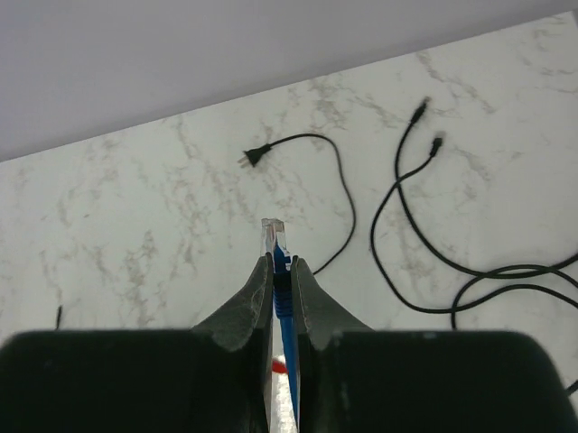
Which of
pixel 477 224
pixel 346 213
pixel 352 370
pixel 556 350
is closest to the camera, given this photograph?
pixel 352 370

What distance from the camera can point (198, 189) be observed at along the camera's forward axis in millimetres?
586

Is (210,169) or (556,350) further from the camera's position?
(210,169)

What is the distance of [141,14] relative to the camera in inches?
18.21

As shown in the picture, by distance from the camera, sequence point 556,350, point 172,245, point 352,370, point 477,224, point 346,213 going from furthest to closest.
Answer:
point 172,245 > point 346,213 > point 477,224 > point 556,350 > point 352,370

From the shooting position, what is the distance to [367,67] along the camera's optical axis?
55.7cm

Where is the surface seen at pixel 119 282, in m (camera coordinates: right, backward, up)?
(-0.277, -0.580, -0.108)

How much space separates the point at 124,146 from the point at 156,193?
14.1 centimetres

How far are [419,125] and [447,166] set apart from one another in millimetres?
74

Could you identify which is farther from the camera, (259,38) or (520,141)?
(259,38)

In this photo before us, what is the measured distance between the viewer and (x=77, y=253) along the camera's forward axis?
62.9 centimetres

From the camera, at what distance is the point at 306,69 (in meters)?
0.57

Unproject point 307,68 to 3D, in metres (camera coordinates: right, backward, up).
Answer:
(0.033, -0.572, 0.243)

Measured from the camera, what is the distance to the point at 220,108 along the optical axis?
2.049ft

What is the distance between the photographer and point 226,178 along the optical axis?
0.58 meters

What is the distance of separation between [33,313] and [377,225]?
0.61 metres

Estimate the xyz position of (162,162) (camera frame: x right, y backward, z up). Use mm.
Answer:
(-224, -630, 97)

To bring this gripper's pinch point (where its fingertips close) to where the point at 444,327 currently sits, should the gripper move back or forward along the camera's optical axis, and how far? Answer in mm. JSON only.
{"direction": "forward", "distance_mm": 265}

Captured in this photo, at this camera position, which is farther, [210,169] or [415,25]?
[210,169]

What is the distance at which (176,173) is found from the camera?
0.61 m

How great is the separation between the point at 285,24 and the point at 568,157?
402mm

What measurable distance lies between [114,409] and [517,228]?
1.603 feet

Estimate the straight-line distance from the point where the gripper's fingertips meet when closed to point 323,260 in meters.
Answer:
0.34

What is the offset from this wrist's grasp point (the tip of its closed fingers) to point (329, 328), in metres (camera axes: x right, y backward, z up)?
(0.011, 0.072, -0.004)

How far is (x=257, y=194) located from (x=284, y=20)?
24.9 centimetres

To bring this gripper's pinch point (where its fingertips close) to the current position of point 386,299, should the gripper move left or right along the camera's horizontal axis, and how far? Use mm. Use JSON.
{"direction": "right", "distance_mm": 127}

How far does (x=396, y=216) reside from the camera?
472mm
